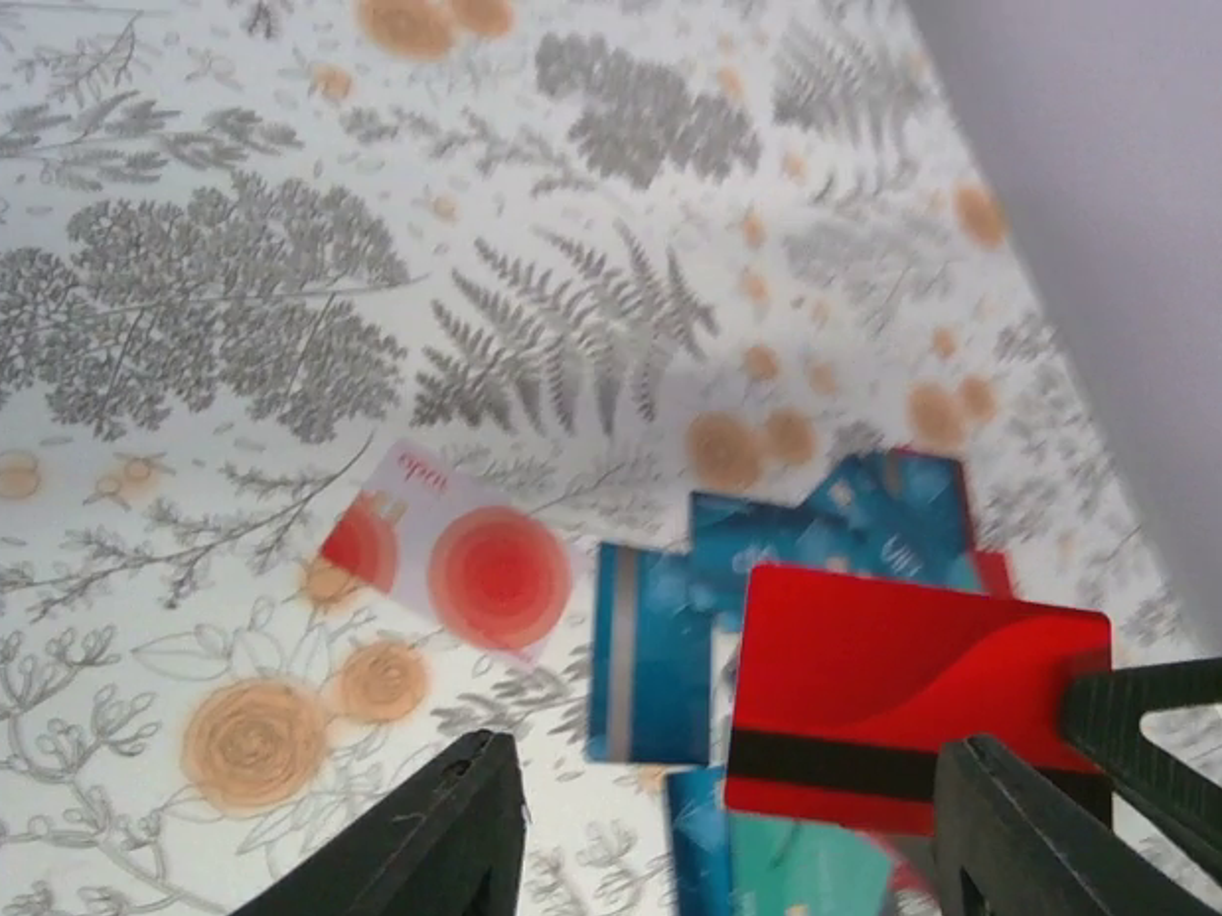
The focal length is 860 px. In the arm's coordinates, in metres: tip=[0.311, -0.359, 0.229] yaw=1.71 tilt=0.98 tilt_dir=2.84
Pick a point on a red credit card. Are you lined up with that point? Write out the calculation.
Red credit card: pixel (895, 670)
Going straight down, the gripper lands at: (363, 820)
Gap right in the picture ~ 0.081 m
Gap up in the picture ~ 0.029 m
Picture right, in the arm's axes = (cos(yaw), sin(yaw)) = (cos(1.71), sin(1.71)) = (-0.139, 0.990)
Picture up, in the arm's axes = (-sin(yaw), cos(yaw)) = (-0.990, -0.139)
Move = gap right * picture right + gap up * picture up = 0.081 * (-0.139, 0.990) + 0.029 * (-0.990, -0.139) = (-0.040, 0.076) m
Target = tip + move = (0.311, -0.359) + (-0.040, 0.076) = (0.271, -0.283) m
Distance to move = sqrt((-0.040)**2 + 0.076**2) = 0.086 m
Lined up (within 0.02 m)? 0.086 >= 0.02, so no
